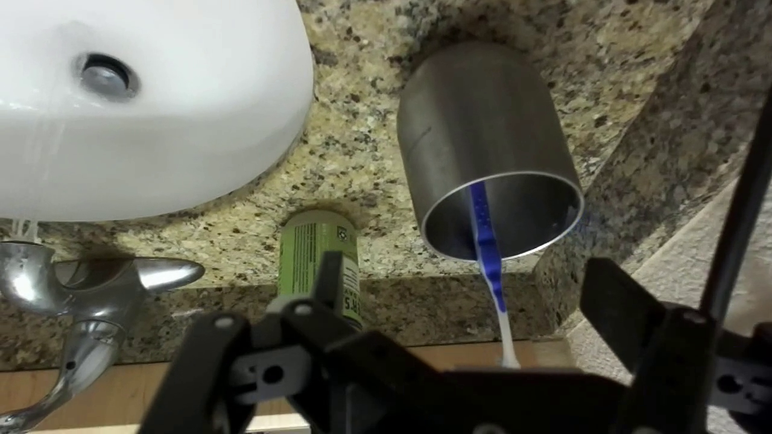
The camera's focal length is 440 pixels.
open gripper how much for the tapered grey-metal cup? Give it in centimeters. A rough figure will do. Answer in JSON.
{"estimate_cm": 9}
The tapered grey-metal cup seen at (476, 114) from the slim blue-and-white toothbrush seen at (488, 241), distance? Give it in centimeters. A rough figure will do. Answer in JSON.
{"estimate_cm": 7}
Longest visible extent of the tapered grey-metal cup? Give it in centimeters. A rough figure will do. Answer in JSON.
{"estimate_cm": 13}
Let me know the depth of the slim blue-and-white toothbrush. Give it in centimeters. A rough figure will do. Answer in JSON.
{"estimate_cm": 25}
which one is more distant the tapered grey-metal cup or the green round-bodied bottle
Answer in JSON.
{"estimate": "green round-bodied bottle"}
